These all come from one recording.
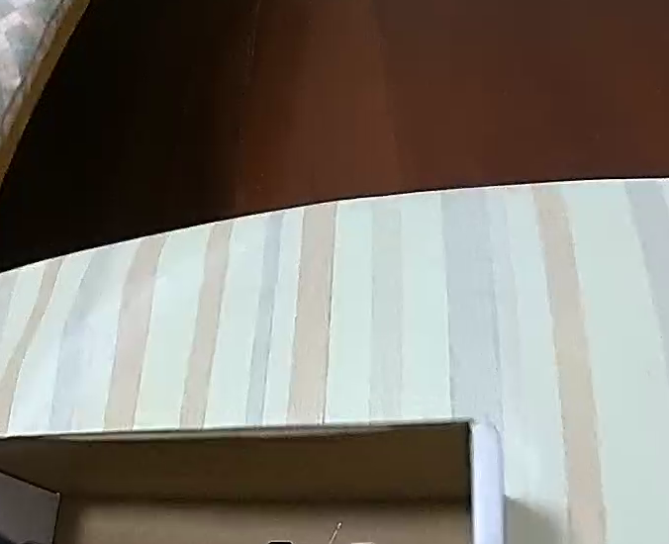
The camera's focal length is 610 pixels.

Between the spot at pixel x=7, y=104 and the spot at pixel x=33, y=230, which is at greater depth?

The spot at pixel x=33, y=230

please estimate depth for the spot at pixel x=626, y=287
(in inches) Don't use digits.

Eight inches

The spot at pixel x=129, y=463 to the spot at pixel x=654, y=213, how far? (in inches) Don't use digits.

Nine inches

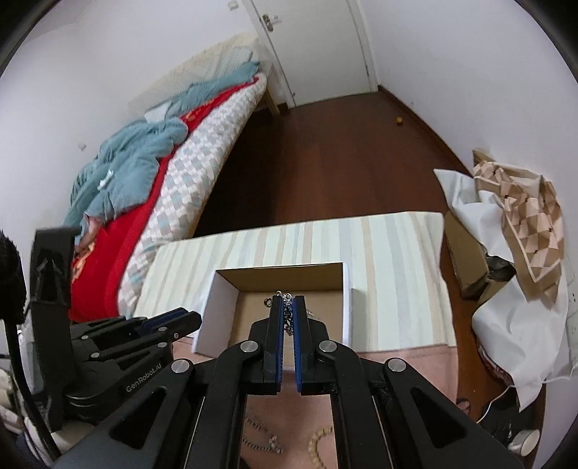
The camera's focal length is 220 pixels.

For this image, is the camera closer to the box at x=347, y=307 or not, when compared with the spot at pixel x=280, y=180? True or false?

True

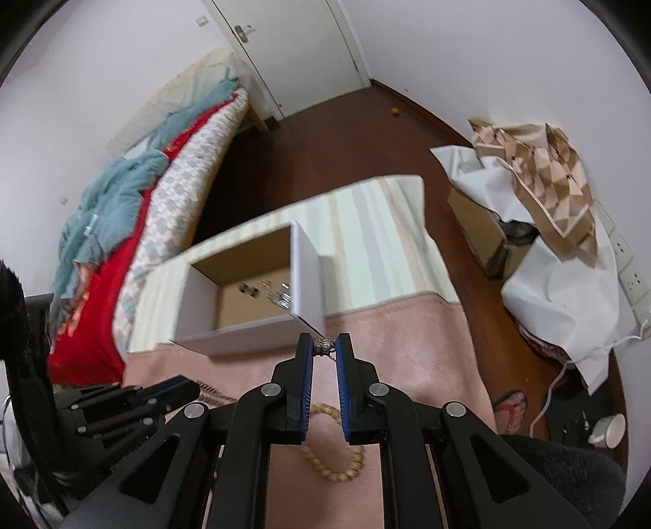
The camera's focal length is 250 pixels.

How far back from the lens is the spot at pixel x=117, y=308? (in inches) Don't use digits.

Seventeen inches

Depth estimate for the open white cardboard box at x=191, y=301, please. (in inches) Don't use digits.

Twelve inches

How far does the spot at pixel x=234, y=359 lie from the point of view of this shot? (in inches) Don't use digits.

Twelve inches

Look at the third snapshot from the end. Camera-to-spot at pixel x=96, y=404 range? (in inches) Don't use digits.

Ten inches

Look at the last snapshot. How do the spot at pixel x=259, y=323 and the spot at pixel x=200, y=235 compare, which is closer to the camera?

The spot at pixel x=259, y=323

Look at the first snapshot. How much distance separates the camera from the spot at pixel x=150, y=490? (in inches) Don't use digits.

Eight inches

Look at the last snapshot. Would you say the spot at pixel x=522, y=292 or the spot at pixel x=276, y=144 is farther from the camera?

The spot at pixel x=276, y=144

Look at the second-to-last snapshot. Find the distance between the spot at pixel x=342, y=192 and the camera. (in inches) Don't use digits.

Forty-two inches

